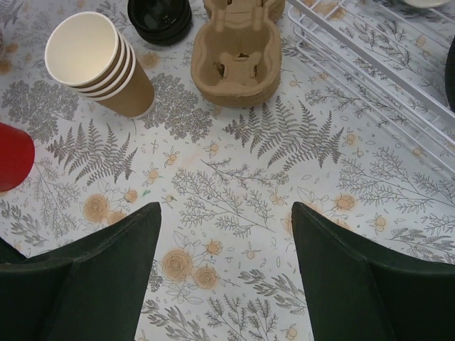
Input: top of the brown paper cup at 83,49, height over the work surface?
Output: 129 mm
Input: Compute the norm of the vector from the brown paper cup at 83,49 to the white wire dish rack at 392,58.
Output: 384 mm
